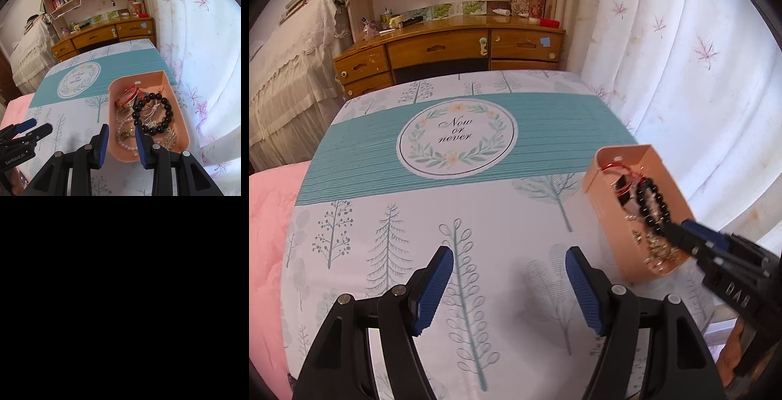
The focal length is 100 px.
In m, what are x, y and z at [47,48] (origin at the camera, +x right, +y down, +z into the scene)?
(-0.982, -0.680, 0.988)

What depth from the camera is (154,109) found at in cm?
19.3

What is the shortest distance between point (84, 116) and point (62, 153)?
7.73 inches

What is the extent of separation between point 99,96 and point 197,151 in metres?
0.278

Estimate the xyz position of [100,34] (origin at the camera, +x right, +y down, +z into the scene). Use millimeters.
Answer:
(-198, -637, 846)

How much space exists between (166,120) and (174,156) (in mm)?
122

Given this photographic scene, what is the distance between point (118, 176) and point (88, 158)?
133 mm

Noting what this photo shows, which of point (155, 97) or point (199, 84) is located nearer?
point (155, 97)

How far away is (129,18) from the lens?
76.1 centimetres

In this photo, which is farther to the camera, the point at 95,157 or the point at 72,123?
the point at 72,123

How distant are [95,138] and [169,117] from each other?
152 millimetres

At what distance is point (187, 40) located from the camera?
0.248 meters

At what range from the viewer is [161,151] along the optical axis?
6.6 cm

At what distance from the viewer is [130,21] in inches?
28.43

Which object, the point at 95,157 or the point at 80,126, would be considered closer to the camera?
the point at 95,157

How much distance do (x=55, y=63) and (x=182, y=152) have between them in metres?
1.541

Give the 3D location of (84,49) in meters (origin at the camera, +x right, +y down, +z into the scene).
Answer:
(-0.401, -0.553, 0.991)

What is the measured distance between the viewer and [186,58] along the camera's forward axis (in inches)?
11.60

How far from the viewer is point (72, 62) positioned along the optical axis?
0.502m

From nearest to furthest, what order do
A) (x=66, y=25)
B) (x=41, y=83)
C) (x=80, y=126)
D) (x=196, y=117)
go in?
1. (x=80, y=126)
2. (x=196, y=117)
3. (x=41, y=83)
4. (x=66, y=25)

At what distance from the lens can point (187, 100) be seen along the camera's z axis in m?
0.388

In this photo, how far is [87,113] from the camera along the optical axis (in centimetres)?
25.7

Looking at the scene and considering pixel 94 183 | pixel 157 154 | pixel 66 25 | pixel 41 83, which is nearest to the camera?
pixel 157 154
